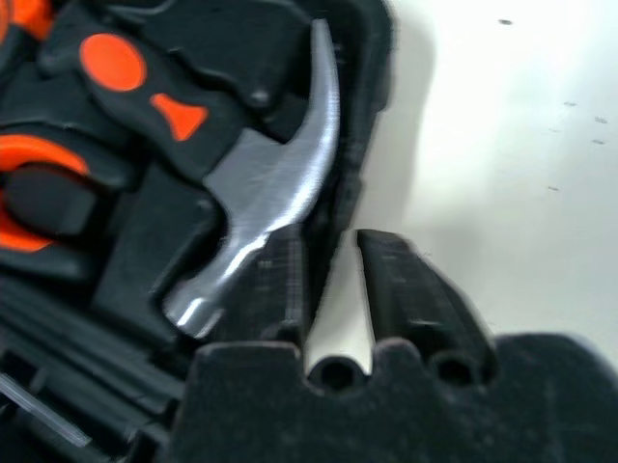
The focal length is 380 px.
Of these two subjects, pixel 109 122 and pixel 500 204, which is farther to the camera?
pixel 109 122

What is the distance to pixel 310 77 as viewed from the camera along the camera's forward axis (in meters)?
0.133

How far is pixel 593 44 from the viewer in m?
0.120

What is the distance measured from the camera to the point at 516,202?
11.7cm

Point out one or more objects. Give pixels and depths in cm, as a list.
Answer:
- hammer (262, 206): 11.4 cm

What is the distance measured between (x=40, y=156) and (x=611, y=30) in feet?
0.654

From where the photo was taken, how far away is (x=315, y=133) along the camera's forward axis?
11.5 cm

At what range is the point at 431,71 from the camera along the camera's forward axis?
0.435ft

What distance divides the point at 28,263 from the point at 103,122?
0.057 m

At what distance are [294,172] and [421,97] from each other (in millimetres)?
55

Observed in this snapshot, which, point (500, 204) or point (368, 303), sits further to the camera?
point (500, 204)

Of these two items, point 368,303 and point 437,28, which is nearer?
point 368,303

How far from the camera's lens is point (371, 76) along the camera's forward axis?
0.414 ft

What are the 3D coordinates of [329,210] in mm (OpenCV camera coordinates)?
(8, -6, 119)

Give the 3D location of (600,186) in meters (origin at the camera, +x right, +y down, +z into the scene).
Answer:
(0.088, -0.013, 0.112)

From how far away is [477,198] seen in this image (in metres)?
0.120

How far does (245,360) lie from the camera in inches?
2.44

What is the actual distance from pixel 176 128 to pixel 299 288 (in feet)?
0.261
